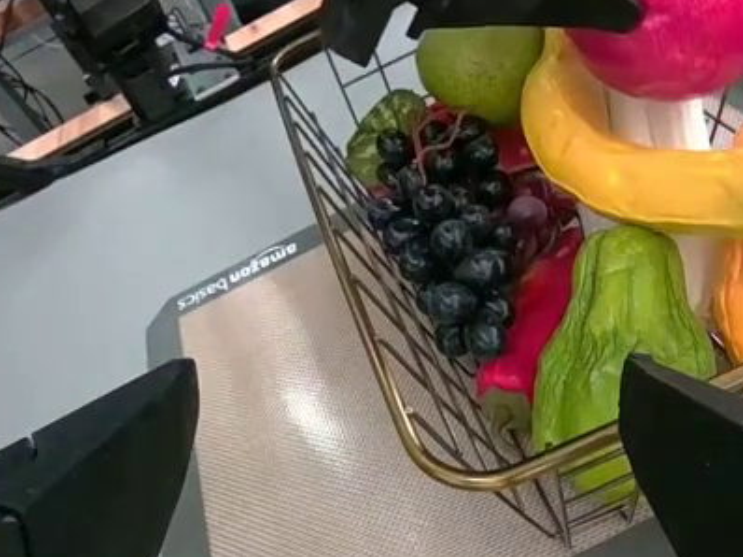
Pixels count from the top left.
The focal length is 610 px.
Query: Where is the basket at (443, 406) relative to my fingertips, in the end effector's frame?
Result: 2.7 centimeters right, 9.6 centimeters down, 15.2 centimeters forward
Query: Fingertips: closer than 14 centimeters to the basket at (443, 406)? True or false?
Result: false
